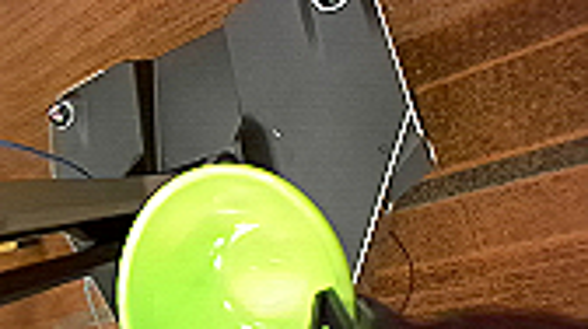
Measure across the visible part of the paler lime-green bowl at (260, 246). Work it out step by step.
Physical size ≈ 9.2 cm
Endpoints: (127, 246), (337, 246)
Size in pixels = 337 − 127 = 210 px
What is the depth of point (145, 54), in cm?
88.3
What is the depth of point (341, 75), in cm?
42.2
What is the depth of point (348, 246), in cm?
38.5
